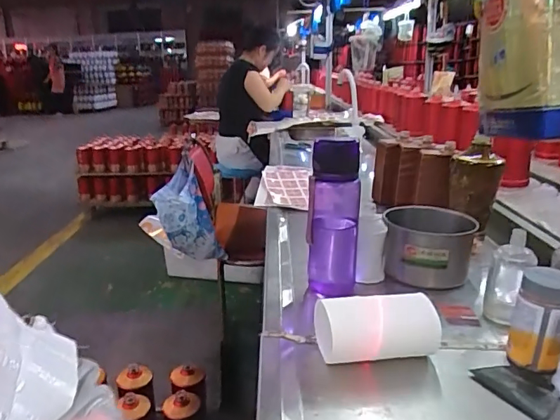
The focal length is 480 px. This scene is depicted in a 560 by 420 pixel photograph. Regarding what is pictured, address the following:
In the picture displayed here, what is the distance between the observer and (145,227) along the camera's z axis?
7.570 feet

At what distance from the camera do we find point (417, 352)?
1.849ft

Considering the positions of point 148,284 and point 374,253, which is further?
point 148,284

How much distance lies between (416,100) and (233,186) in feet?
4.158

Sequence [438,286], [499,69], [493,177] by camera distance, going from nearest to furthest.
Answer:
[499,69] < [438,286] < [493,177]

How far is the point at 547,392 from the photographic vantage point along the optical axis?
0.510m

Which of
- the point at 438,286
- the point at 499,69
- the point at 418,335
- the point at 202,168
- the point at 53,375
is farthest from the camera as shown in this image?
the point at 202,168

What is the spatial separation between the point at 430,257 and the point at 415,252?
0.071 feet

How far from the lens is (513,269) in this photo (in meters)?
0.654

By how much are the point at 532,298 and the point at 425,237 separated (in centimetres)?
19.6

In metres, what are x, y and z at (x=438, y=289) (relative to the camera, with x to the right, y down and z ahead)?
(0.239, 0.119, 0.750)

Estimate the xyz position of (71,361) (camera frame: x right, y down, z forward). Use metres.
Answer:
(-0.139, 0.101, 0.314)

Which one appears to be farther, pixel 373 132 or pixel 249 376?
pixel 373 132

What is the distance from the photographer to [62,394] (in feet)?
0.953

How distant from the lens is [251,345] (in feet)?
6.303

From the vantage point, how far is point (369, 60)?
6.833ft

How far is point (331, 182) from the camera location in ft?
2.212

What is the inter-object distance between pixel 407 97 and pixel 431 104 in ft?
1.225

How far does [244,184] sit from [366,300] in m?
2.310

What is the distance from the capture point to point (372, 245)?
760mm

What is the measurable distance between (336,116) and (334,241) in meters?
2.045

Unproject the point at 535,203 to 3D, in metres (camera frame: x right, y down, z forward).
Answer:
(0.574, -0.015, 1.136)

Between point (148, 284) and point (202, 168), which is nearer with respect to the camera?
point (202, 168)
